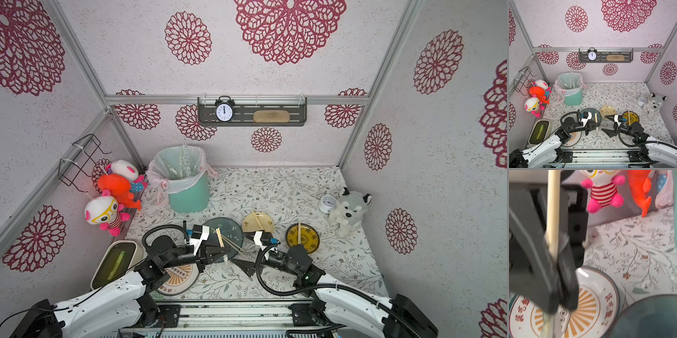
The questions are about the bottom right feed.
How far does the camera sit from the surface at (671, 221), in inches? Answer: 26.4 in
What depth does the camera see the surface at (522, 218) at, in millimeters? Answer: 134 mm
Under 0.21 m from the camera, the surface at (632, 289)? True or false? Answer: false
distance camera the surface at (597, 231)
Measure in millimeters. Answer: 674 mm
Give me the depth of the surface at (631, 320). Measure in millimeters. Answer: 386 mm
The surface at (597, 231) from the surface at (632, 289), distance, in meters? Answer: 0.247 m
